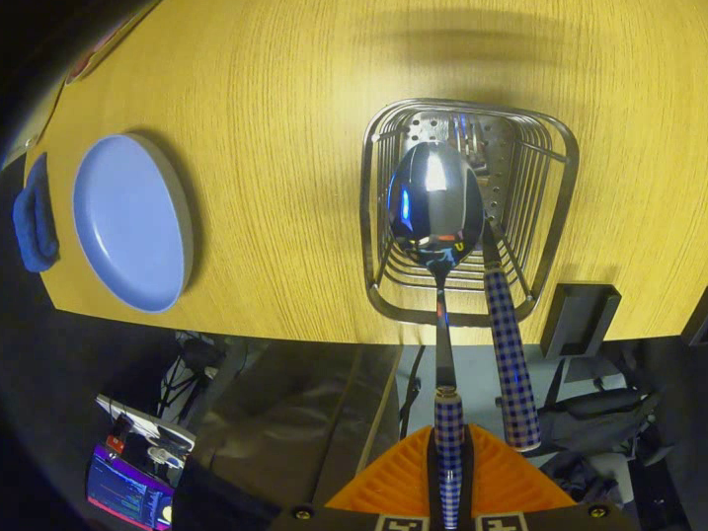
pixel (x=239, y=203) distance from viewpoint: 25.8 cm
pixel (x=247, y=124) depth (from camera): 22.2 cm
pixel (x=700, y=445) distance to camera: 27.0 cm
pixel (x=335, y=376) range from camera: 47.5 cm
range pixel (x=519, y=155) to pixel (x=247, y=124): 20.1 cm
